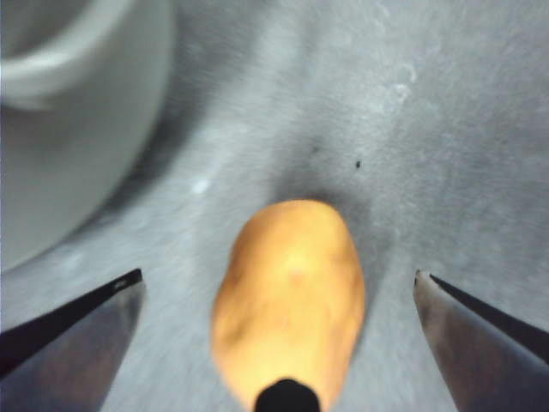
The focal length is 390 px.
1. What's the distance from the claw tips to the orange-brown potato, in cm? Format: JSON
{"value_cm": 1.3}
